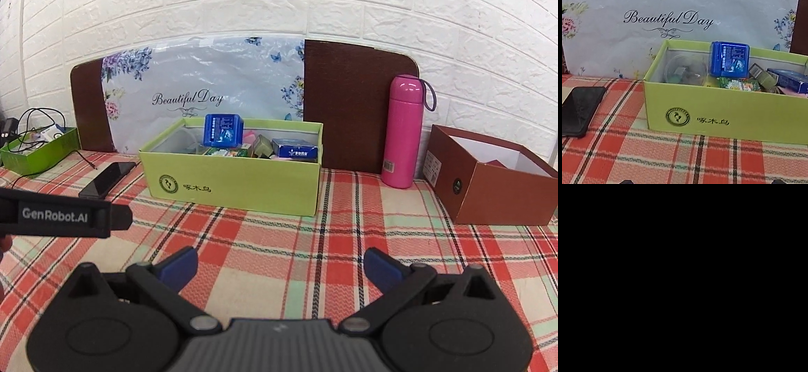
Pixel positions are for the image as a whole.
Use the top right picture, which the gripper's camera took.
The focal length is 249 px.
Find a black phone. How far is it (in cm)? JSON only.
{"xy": [577, 107], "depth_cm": 40.0}
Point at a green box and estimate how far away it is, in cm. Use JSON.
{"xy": [739, 114], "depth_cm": 34.5}
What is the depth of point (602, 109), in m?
0.41
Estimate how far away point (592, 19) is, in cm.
44.0
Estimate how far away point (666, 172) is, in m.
0.32
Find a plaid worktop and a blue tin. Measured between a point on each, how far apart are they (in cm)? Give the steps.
Plaid worktop: at (706, 164), depth: about 33.5 cm
Blue tin: at (729, 59), depth: about 36.9 cm
Gap across the image: about 15.8 cm
Depth gap = 36.9 - 33.5 = 3.4 cm
Total distance = sqrt(gap across the image^2 + depth gap^2) = sqrt(15.8^2 + 3.4^2) = 16.2 cm
